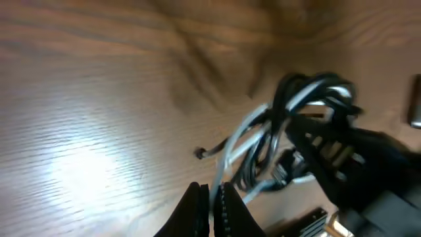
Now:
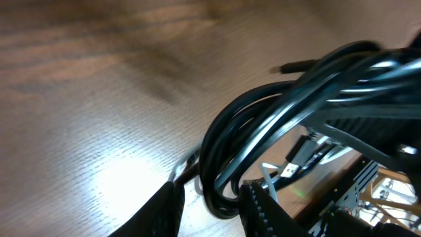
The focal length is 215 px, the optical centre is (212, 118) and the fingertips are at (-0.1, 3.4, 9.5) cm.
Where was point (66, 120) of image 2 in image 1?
[44, 94]
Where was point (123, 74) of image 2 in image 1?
[134, 68]
